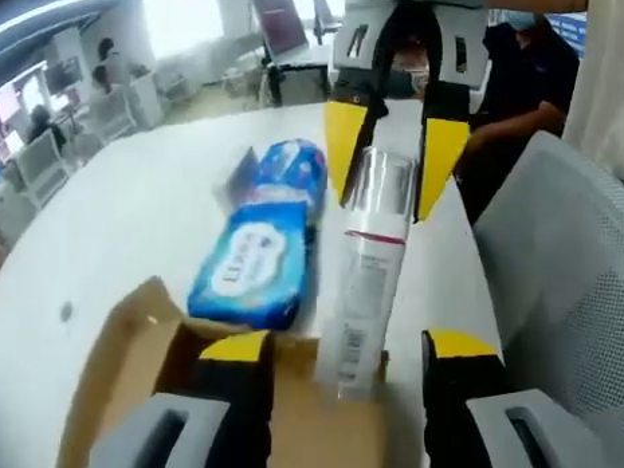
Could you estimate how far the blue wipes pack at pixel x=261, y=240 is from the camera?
32.7 cm
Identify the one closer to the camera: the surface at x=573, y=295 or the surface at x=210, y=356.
the surface at x=210, y=356
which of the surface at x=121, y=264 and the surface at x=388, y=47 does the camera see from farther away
the surface at x=121, y=264
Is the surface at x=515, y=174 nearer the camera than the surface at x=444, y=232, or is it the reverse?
the surface at x=515, y=174
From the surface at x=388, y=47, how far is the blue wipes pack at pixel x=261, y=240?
24.8 cm
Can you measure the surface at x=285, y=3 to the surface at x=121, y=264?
97.3 cm
